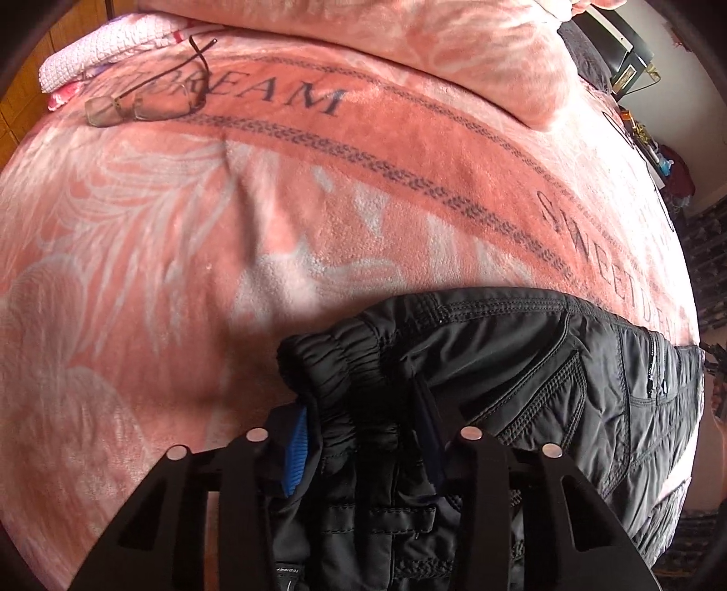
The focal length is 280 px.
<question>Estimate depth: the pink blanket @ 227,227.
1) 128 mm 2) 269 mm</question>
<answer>1</answer>
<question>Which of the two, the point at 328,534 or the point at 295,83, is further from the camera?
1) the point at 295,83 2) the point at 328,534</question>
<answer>1</answer>
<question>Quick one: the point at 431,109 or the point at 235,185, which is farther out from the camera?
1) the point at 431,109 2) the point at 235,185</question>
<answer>1</answer>
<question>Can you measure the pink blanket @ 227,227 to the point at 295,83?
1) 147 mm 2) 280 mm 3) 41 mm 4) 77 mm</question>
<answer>1</answer>
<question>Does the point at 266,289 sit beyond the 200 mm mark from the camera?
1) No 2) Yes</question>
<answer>1</answer>
